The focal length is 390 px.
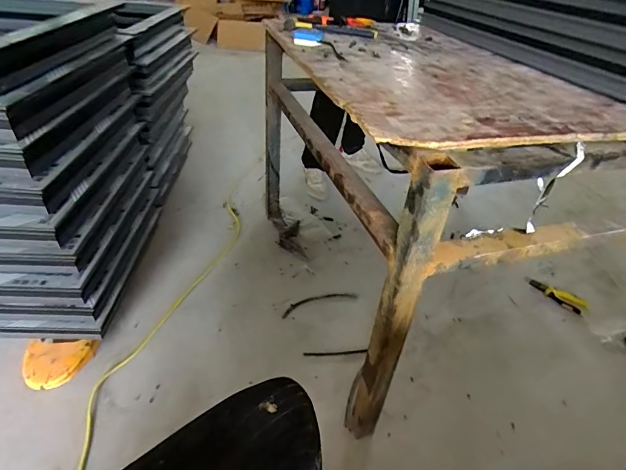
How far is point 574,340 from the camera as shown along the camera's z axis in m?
1.244

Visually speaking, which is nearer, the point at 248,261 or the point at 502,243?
the point at 502,243

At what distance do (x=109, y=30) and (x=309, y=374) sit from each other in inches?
38.90

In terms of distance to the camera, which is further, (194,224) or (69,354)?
(194,224)

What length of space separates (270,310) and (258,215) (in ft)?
1.492

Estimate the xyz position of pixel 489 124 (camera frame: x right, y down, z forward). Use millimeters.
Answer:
(273, -171, 610)

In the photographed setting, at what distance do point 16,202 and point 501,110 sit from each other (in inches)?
34.97

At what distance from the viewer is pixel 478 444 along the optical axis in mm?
974

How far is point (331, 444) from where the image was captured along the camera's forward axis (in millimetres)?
951

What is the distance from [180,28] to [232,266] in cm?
82.6

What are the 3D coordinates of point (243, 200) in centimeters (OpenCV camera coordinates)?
(-29.5, -14.5, 166.8)

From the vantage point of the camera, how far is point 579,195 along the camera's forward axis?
1.999 metres

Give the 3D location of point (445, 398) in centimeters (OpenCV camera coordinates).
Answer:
(35.7, 44.2, 106.6)

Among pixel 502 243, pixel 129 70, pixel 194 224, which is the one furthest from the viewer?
pixel 194 224

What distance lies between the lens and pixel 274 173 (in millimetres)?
1452

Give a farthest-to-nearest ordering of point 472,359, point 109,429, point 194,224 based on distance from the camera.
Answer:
point 194,224 > point 472,359 > point 109,429

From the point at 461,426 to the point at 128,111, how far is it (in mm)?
1205

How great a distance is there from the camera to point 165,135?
135.5cm

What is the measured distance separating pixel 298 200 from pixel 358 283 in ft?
2.100

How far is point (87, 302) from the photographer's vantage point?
88.4cm

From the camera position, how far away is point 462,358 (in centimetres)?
116.7

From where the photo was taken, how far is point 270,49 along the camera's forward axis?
1.281 meters
